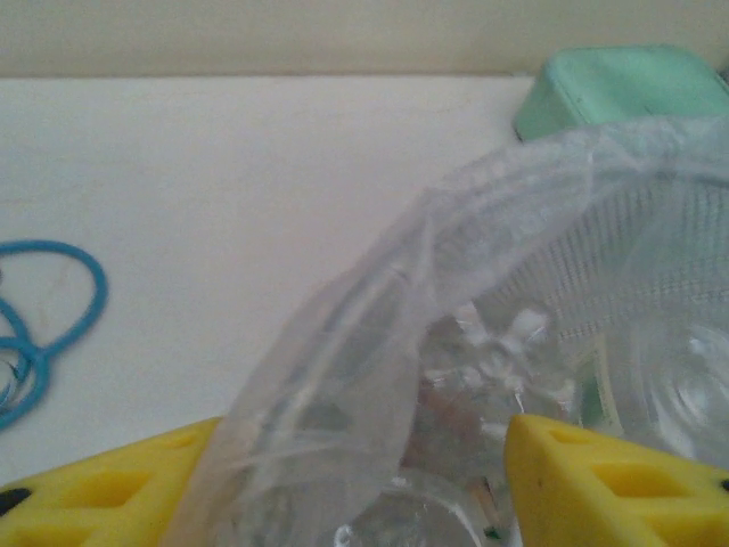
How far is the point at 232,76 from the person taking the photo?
537 millimetres

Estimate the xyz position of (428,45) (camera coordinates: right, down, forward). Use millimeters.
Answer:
(84, -299, 585)

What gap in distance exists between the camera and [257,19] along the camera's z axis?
50.8 centimetres

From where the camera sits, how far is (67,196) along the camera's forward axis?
1.368 ft

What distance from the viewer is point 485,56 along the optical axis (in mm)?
620

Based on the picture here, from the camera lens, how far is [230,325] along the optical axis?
0.380 m

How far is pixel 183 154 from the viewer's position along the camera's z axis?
46.4cm

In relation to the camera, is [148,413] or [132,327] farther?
[132,327]

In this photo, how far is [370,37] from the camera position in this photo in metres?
0.558

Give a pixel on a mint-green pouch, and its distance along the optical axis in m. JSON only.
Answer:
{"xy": [615, 86], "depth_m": 0.493}

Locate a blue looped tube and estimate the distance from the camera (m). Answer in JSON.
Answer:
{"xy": [100, 287], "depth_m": 0.372}

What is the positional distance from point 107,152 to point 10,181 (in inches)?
3.44

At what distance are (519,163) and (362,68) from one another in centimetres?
54.1

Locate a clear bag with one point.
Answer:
[376, 342]

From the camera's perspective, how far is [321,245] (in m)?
0.433

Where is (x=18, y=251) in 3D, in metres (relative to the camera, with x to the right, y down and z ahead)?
(-0.298, -0.019, 0.381)

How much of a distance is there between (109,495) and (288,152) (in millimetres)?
450

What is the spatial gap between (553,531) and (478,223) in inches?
2.58

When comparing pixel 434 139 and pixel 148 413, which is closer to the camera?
pixel 148 413

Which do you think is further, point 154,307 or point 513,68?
point 513,68
